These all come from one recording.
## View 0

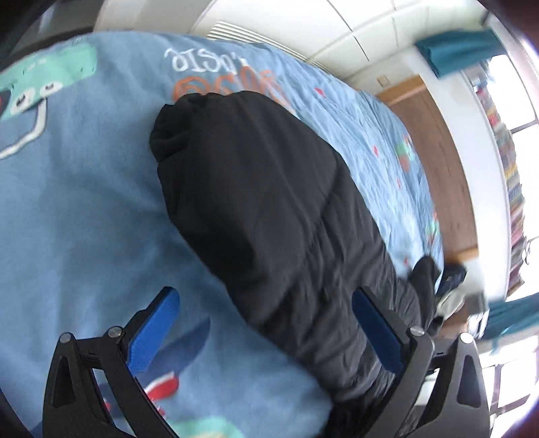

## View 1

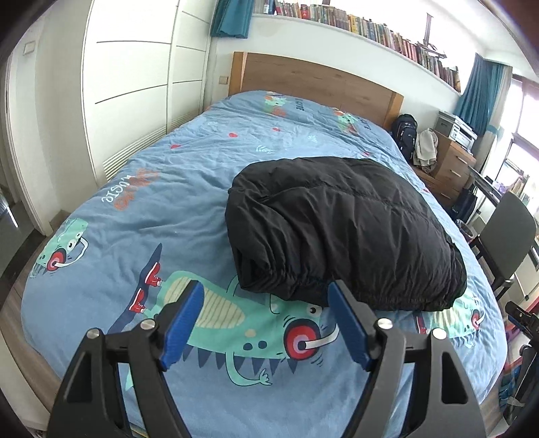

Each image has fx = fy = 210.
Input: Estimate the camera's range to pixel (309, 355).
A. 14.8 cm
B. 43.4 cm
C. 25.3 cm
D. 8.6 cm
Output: C
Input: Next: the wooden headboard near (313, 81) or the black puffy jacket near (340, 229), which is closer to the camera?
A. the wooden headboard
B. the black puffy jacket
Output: B
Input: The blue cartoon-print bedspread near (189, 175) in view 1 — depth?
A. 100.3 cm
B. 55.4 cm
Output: B
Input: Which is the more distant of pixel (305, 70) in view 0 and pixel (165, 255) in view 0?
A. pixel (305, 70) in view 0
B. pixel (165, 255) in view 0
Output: A
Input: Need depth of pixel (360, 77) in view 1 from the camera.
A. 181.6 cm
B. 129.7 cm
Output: B
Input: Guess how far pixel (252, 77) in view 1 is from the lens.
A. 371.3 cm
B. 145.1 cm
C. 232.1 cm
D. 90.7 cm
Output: B
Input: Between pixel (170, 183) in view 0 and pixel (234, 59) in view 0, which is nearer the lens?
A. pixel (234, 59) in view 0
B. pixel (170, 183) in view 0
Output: B
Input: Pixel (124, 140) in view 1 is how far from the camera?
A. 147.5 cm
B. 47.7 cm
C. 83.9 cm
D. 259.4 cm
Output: C
